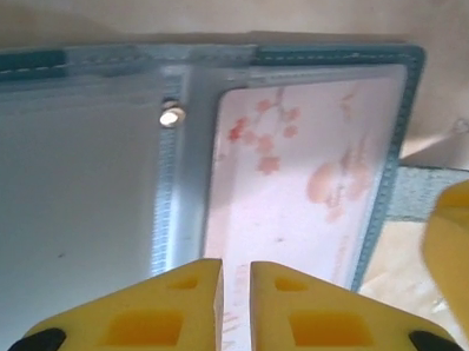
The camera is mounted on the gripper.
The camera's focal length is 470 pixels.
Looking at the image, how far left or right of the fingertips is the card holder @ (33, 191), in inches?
1.7 inches to the left
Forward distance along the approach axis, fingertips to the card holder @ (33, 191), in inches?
0.4 inches
